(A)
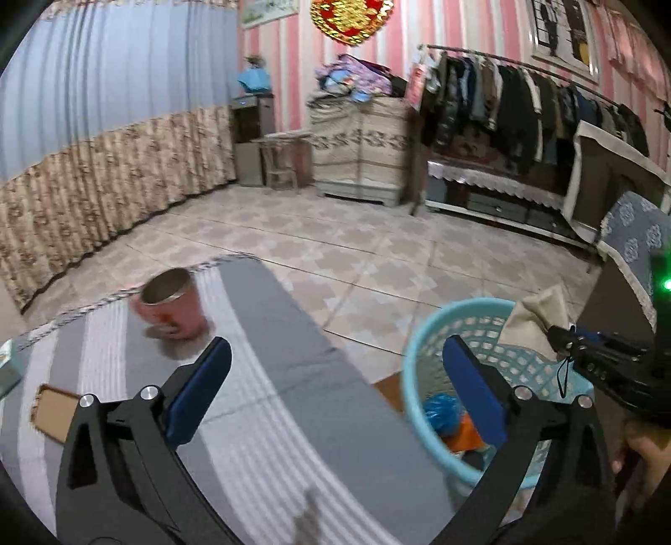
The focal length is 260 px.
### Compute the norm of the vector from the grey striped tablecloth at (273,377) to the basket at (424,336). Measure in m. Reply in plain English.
Straight-line distance, the grey striped tablecloth at (273,377) to the basket at (424,336): 0.16 metres.

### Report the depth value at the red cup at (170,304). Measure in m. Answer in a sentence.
From the viewpoint of this photo, the red cup at (170,304) is 0.24 metres away.

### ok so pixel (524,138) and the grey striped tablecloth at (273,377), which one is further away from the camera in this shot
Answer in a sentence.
Of the two, pixel (524,138) and the grey striped tablecloth at (273,377), the farther is pixel (524,138).

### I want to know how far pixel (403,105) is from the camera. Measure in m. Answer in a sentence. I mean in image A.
From where the picture was taken, pixel (403,105) is about 1.55 metres away.

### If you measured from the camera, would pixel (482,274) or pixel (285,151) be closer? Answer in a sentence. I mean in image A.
Of pixel (285,151) and pixel (482,274), the one nearer the lens is pixel (482,274).

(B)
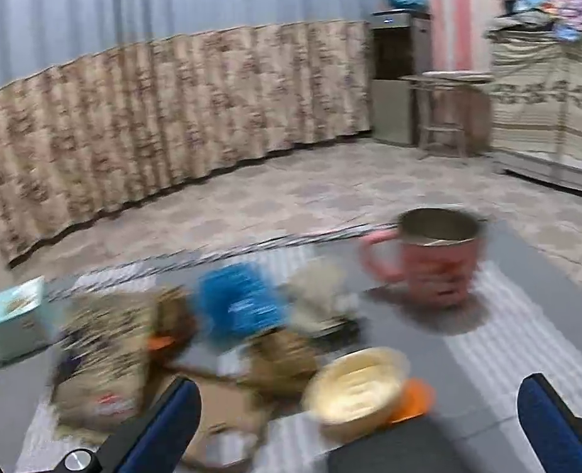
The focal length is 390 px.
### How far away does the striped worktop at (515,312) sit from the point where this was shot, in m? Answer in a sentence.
The distance between the camera and the striped worktop at (515,312) comes out to 0.29 metres.

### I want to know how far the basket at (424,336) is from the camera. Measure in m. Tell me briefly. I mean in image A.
The basket at (424,336) sits 0.26 metres from the camera.

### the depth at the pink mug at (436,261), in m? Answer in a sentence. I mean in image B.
The pink mug at (436,261) appears at a camera distance of 0.28 metres.

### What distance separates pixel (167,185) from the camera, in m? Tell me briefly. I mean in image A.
The camera is separated from pixel (167,185) by 2.11 metres.

